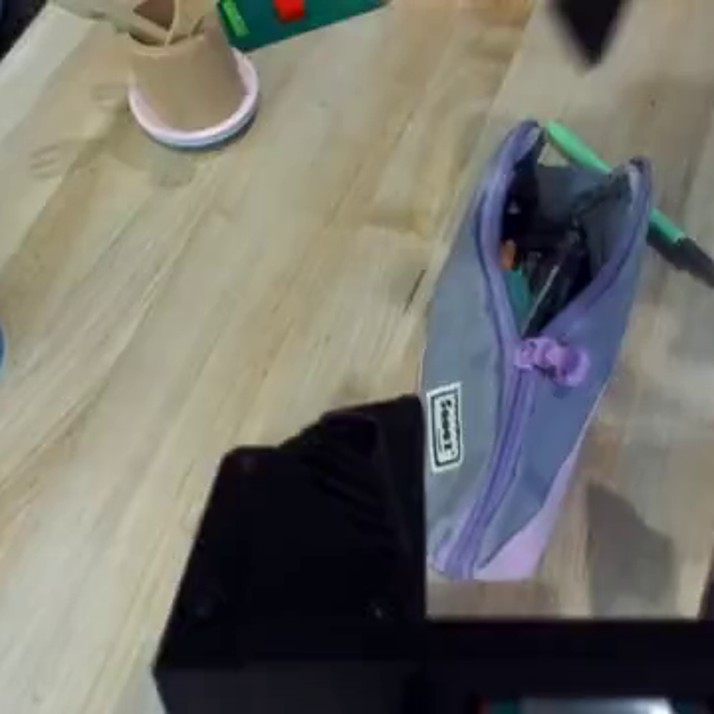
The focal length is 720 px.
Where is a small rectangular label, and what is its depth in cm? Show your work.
Location: (447, 395)
Edge pixels: (442, 388), (448, 469)
Size in the image = √((448 − 442)² + (469 − 388)²) = 81 px
Physical size ≈ 3.8 cm
Depth = focal length × physical size ÷ size in the image = 720 × 3.8 ÷ 81 = 33.8 cm
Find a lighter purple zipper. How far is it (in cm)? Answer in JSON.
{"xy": [516, 379], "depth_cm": 30.2}
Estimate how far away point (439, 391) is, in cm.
34.2
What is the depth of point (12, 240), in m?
0.43
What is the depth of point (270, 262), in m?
0.42
